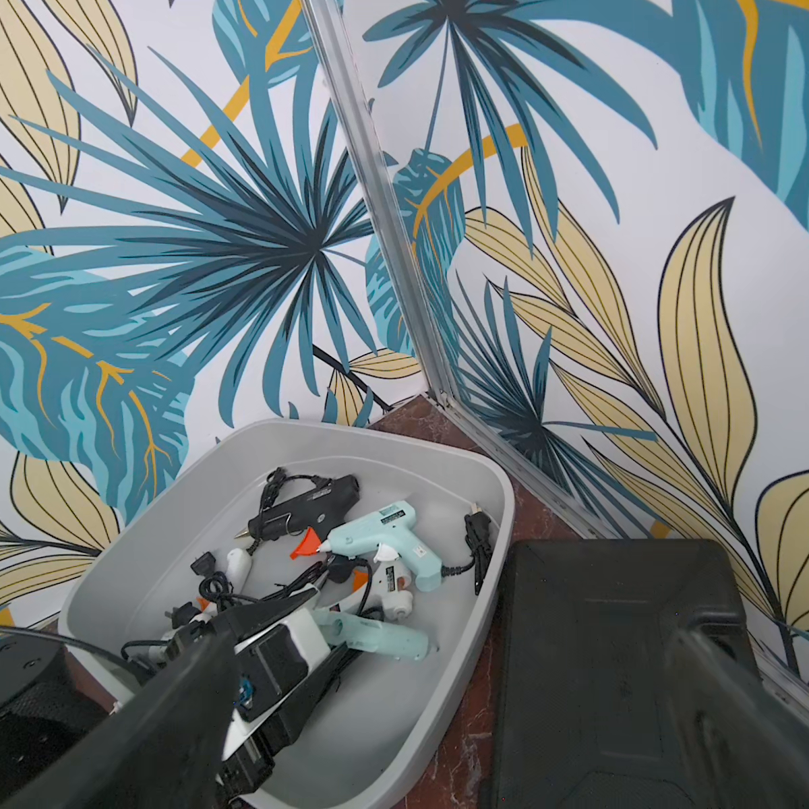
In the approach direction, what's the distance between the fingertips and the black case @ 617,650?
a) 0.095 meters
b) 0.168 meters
b) 0.168 meters

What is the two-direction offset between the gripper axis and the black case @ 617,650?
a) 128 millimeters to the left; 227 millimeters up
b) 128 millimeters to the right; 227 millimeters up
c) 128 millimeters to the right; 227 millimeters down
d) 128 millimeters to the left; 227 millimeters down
c) 128 millimeters to the right; 227 millimeters down

